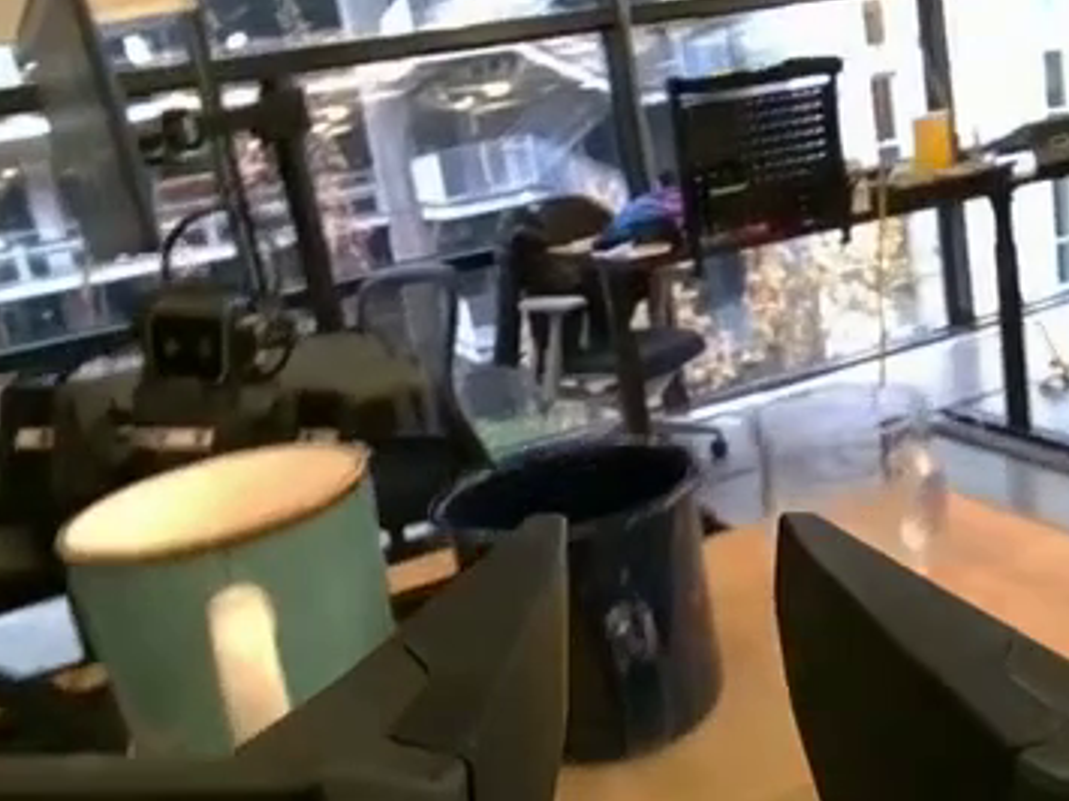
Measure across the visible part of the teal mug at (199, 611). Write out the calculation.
Real span ≈ 8.6 cm
Endpoints: (88, 644), (380, 559)
Span in the image = √((380 − 88)² + (644 − 559)²) = 304 px
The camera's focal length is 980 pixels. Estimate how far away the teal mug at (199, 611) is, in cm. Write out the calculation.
Distance from the camera = focal length × real span ÷ span in the image = 980 × 8.6 ÷ 304 = 27.7 cm
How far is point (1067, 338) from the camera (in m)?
4.534
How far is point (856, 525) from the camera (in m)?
0.382
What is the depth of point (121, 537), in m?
0.290
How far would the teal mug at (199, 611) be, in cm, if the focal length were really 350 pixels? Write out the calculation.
Distance from the camera = focal length × real span ÷ span in the image = 350 × 8.6 ÷ 304 = 9.9 cm
